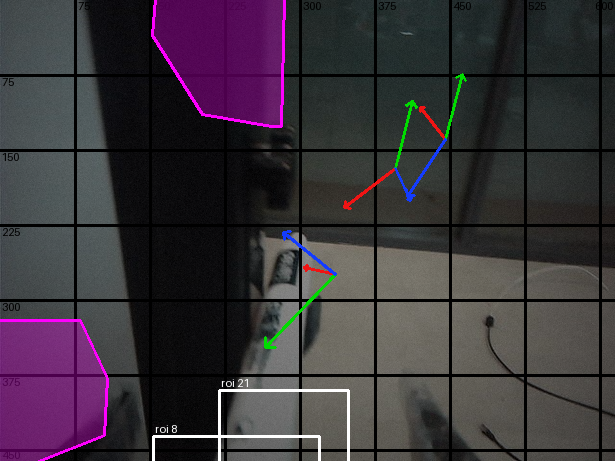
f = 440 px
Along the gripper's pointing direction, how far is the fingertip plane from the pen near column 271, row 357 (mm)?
13 millimeters
